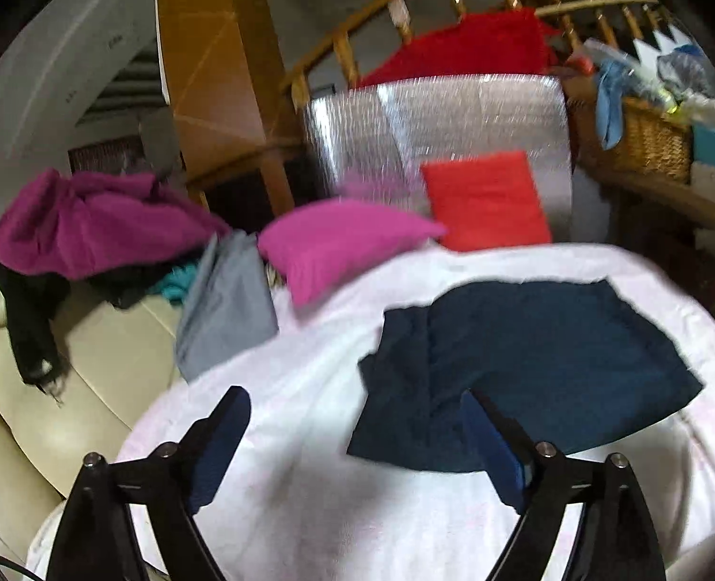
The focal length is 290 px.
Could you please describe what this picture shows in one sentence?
Two gripper jaws face a bed-like surface with a white cover, where cloth and cushions lie in a cluttered room.

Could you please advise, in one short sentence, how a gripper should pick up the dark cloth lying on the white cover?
Pinch a loose edge or fold of the cloth and lift it slowly.

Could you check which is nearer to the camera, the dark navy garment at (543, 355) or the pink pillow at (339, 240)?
the dark navy garment

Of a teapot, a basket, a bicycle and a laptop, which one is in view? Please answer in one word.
Basket

